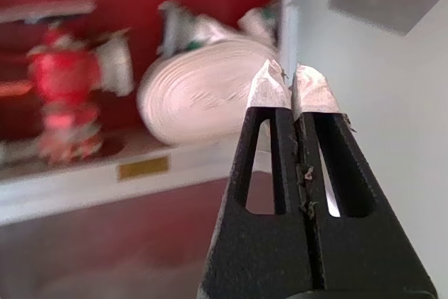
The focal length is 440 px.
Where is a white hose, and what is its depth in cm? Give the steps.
Position in the image: (193, 87)
Opposite edges: (198, 48), (221, 136)
Size in the image = sqrt((221 - 198)**2 + (136 - 48)**2) = 91 px
Actual size ~ 17.5 cm
Distance from the camera = focal length * actual size / size in the image = 440 * 17.5 / 91 = 84.6 cm
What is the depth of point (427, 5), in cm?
49.0
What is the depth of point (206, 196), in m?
0.85
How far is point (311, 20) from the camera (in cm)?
74.3
